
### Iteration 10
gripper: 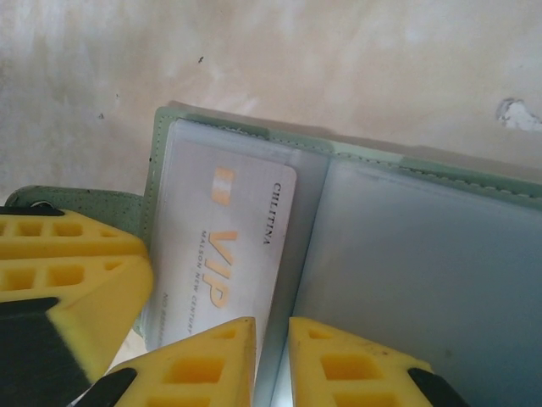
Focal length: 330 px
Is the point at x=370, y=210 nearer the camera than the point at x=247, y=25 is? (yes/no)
yes

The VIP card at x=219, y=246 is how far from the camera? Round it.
0.11 m


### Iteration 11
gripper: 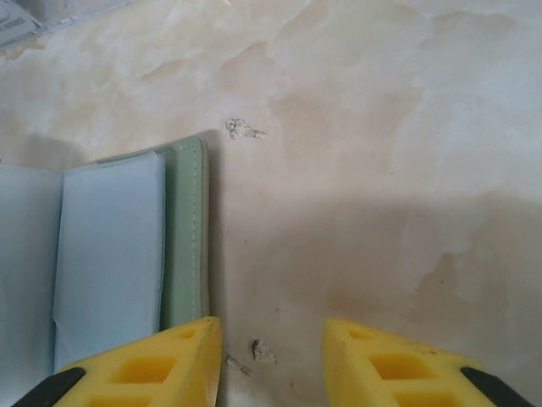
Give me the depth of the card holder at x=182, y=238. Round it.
0.11 m

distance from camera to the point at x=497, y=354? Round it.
0.08 m

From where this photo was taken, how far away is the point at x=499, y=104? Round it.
0.08 m

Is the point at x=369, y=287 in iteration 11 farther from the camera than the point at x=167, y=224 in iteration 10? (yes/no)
no

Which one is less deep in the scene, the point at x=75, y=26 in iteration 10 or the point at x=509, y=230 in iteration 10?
the point at x=509, y=230 in iteration 10


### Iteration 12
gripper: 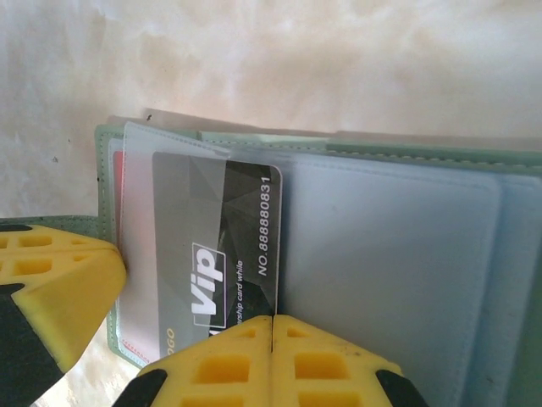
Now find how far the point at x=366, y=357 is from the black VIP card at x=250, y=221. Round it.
0.04 m


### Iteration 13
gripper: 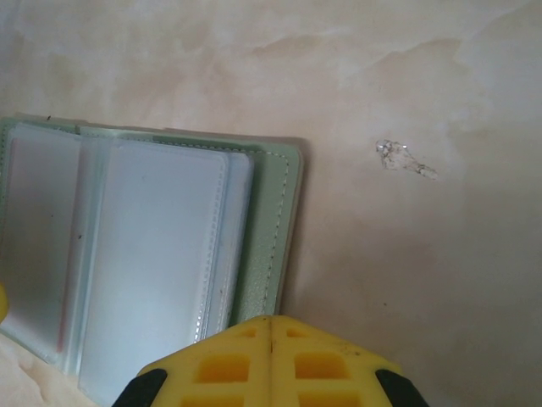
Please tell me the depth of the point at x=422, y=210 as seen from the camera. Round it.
0.08 m

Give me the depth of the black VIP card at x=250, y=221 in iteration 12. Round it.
0.09 m

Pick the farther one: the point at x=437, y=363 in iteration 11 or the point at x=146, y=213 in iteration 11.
the point at x=146, y=213 in iteration 11

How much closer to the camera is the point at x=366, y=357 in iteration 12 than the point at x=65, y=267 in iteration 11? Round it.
0.06 m

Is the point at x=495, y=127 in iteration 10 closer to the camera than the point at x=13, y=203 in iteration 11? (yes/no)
yes

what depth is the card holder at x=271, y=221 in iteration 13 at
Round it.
0.09 m

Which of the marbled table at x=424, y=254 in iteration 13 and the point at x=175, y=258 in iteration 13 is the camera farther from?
the point at x=175, y=258 in iteration 13

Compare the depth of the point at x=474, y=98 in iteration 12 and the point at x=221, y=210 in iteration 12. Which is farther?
the point at x=221, y=210 in iteration 12

